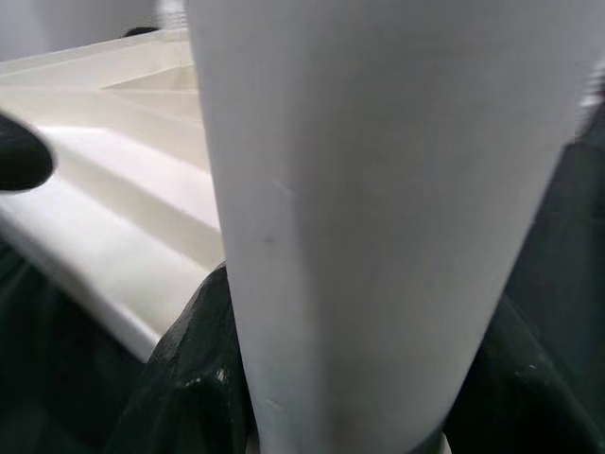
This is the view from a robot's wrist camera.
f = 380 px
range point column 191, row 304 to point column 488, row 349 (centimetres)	4.9
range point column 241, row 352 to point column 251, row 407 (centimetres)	1.1
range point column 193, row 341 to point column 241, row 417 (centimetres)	1.4
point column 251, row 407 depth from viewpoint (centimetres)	6.4
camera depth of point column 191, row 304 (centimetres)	6.8
